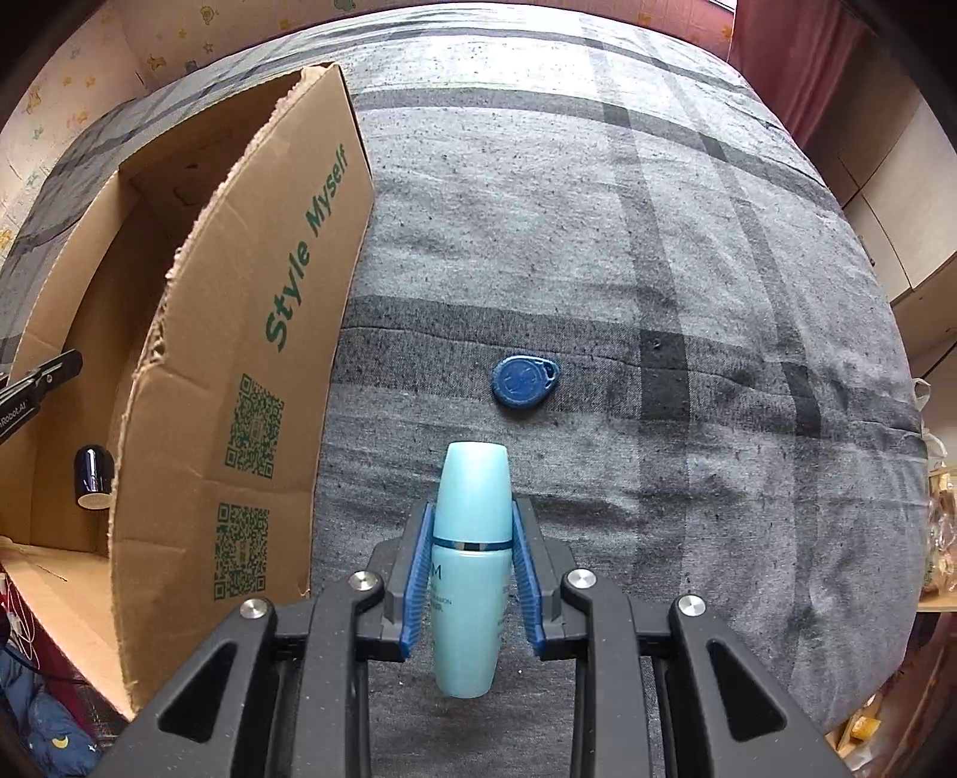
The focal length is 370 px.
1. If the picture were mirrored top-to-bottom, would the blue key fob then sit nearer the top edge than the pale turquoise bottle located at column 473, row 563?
no
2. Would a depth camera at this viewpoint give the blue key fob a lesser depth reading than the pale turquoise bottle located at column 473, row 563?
no
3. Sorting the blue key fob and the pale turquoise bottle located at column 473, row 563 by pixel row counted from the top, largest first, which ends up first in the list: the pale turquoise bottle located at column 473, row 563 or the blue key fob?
the pale turquoise bottle
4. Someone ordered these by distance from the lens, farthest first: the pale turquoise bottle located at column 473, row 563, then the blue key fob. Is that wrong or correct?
wrong
